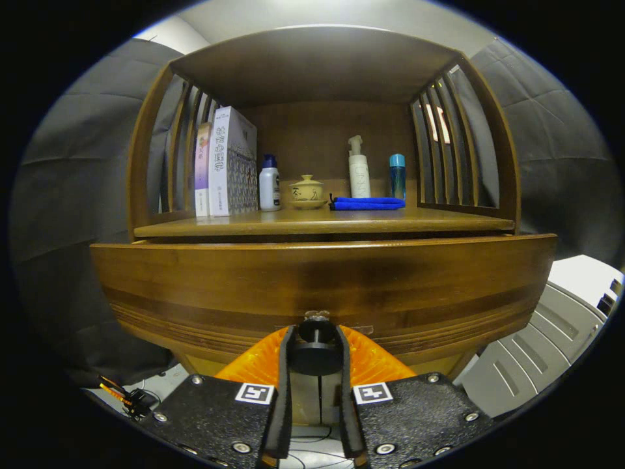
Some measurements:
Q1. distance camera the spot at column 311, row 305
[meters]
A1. 0.147

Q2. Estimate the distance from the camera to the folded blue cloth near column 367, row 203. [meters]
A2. 0.379

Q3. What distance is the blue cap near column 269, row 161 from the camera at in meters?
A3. 0.413

